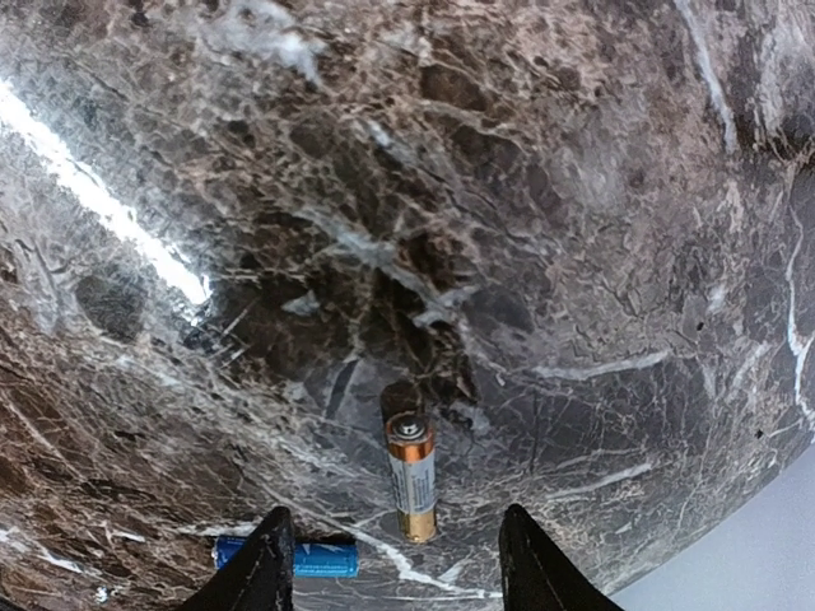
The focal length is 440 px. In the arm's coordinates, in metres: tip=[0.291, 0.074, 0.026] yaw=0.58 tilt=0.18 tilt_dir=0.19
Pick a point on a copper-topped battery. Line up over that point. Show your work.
Copper-topped battery: pixel (411, 477)
Going straight down, the gripper lands at: (392, 505)
Error right in the image ≈ 0.004 m
Error up in the image ≈ 0.013 m
Image right, in the arm's axes = (cos(yaw), sin(yaw)) = (cos(0.58), sin(0.58)) = (0.836, 0.548)
Image up, in the arm's axes = (-sin(yaw), cos(yaw)) = (-0.548, 0.836)
Move = error right × image right + error up × image up = 0.004 × (0.836, 0.548) + 0.013 × (-0.548, 0.836) = (-0.004, 0.013) m
Goal = tip + move = (0.291, 0.074) + (-0.004, 0.013) = (0.287, 0.087) m
Distance to move = √((-0.004)² + 0.013²) = 0.014 m
Lined up already (within 0.02 m)? 0.014 < 0.02, so yes
